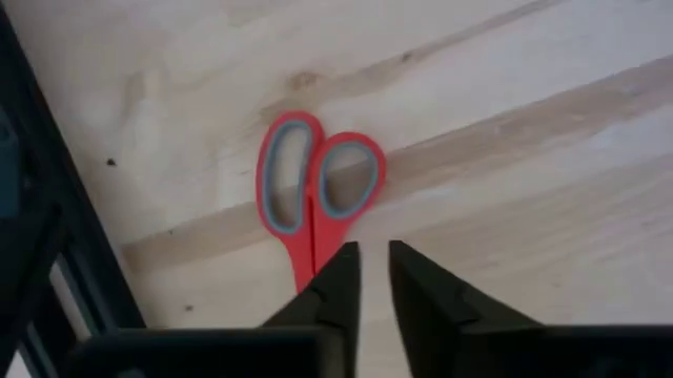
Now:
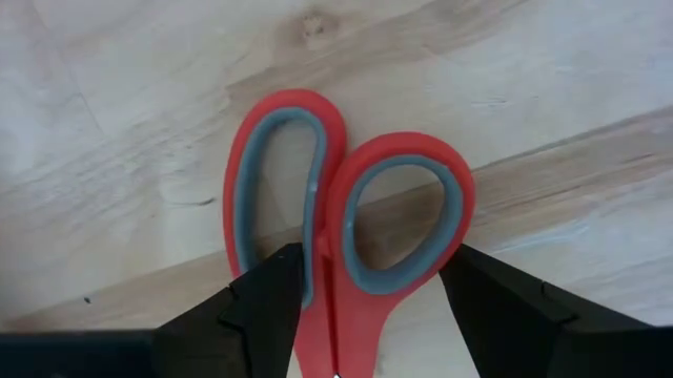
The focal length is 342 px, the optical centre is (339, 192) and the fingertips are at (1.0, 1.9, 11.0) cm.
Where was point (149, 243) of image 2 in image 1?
[211, 196]
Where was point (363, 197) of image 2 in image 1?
[330, 167]
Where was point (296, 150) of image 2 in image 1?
[295, 142]
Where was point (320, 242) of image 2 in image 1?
[307, 190]
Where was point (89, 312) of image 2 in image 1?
[171, 239]
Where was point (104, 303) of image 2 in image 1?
[181, 234]
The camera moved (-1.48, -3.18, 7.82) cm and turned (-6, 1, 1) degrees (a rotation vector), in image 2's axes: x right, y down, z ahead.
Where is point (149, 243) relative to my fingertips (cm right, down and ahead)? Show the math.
In image 1: (211, 196)
Lens distortion: small
Corrected for the turn = (211, 196) rotated by (6, -1, -1) degrees = (203, 162)
Shift in y = 162 - 243 = -81 px
Pixels from centre = 162 - 192 = -30 px
Depth = (focal length * move down - pixels from centre * move ahead) / shift = (342 * (-3.18) - (-30) * 7.82) / (-81) = (-1087.56 - (-234.6)) / (-81) = -852.96 / (-81) = 10.5 cm
Right of the camera = (x - centre x) * depth / focal length = (149 - 339) * 10.5 / 342 = -5.8 cm
Down from the camera = (y - centre y) * depth / focal length = (243 - 192) * 10.5 / 342 = 1.6 cm
From the fingertips = (right, down, depth) - fingertips = (-5.8, 1.6, 10.5) - (1.0, 1.9, 11.0) = (-6.8, -0.3, -0.5) cm
Between the fingers? no
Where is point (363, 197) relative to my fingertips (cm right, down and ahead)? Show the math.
In image 1: (330, 167)
Lens distortion: small
Corrected for the turn = (330, 167) rotated by (6, -1, -1) degrees = (323, 131)
Shift in y = 131 - 197 = -66 px
Pixels from centre = 131 - 192 = -61 px
Depth = (focal length * move down - pixels from centre * move ahead) / shift = (342 * (-3.18) - (-61) * 7.82) / (-66) = (-1087.56 - (-477.02)) / (-66) = -610.54 / (-66) = 9.3 cm
Right of the camera = (x - centre x) * depth / focal length = (363 - 339) * 9.3 / 342 = 0.7 cm
Down from the camera = (y - centre y) * depth / focal length = (197 - 192) * 9.3 / 342 = 0.1 cm
From the fingertips = (right, down, depth) - fingertips = (0.7, 0.1, 9.3) - (1.0, 1.9, 11.0) = (-0.3, -1.8, -1.7) cm
Between the fingers? no
